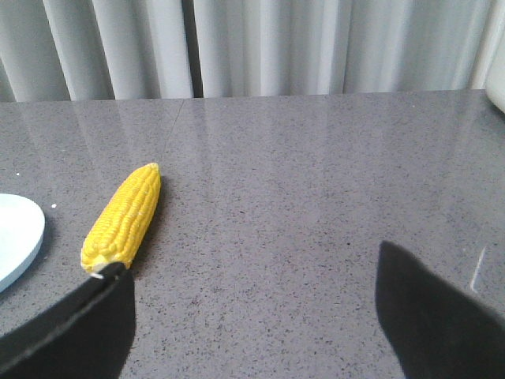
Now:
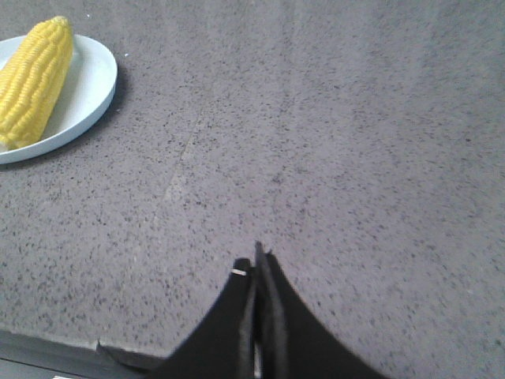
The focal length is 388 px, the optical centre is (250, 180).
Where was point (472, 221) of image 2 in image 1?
[357, 312]
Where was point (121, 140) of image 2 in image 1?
[48, 286]
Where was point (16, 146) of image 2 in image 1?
out of view
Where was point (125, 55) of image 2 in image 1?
[53, 206]
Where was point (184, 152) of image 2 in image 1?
hidden
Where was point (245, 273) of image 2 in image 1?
on the gripper
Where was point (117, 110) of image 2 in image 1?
[45, 258]
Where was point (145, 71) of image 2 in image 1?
[72, 218]
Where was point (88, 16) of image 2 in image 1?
[18, 174]
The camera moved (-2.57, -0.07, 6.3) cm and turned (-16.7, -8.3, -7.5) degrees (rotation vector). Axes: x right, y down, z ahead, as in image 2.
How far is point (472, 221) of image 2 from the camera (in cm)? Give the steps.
Same point in image 1: (357, 312)
Lens distortion: small
Without the rotation = (357, 312) rotated by (16.7, 8.3, 7.5) degrees = (401, 214)
Parallax in x = 401 - 472 = -71 px
Pixels from centre = 401 - 250 = 151 px
Depth = (focal length * move right - pixels from centre * move ahead) / parallax = (388 * (-2.57) - 151 * 6.3) / (-71) = (-997.16 - 951.3) / (-71) = -1948.46 / (-71) = 27.4 cm
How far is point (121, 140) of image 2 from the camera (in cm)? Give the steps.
Same point in image 1: (48, 286)
Lens distortion: small
Without the rotation = (48, 286) rotated by (16.7, 8.3, 7.5) degrees = (115, 146)
Parallax in x = 115 - 121 = -6 px, too small to triangulate
Depth: about 34.7 cm
